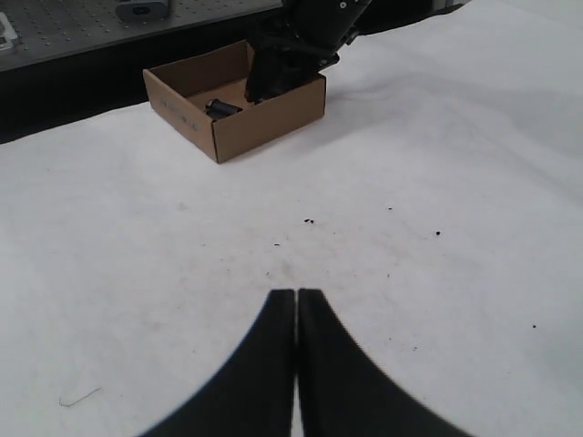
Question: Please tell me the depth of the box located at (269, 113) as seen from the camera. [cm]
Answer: Depth: 46.2 cm.

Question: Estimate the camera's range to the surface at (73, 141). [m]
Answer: 0.491 m, roughly.

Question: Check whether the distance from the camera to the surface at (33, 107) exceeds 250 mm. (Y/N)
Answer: Y

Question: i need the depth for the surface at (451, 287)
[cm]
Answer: Close to 33.0 cm.

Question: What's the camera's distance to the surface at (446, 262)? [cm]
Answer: I'd say 34.7 cm.

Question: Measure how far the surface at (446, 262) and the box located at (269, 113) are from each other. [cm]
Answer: I get 22.9 cm.

